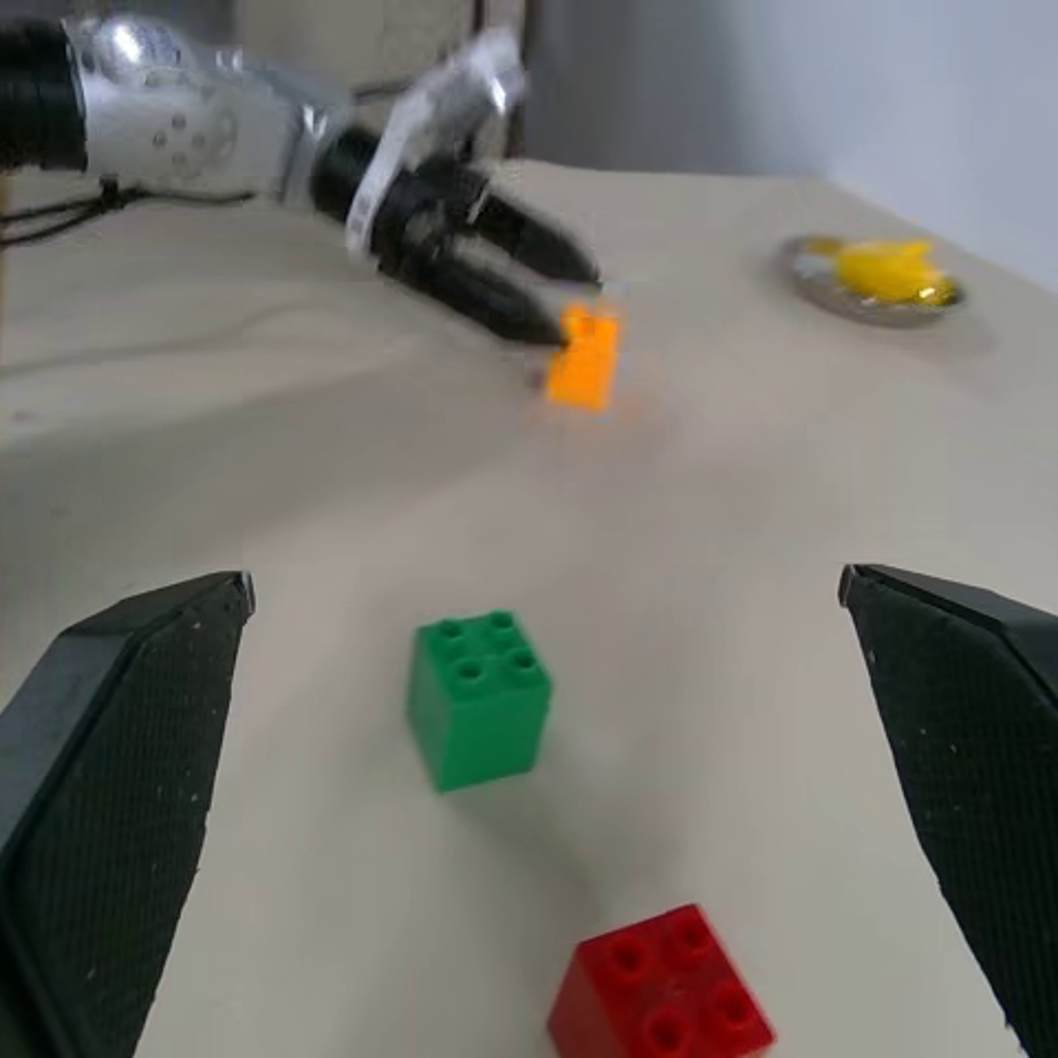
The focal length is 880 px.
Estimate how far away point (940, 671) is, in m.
0.08
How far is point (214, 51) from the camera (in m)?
0.36
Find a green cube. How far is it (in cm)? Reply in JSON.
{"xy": [479, 699], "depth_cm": 23.1}
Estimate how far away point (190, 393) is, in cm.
39.0
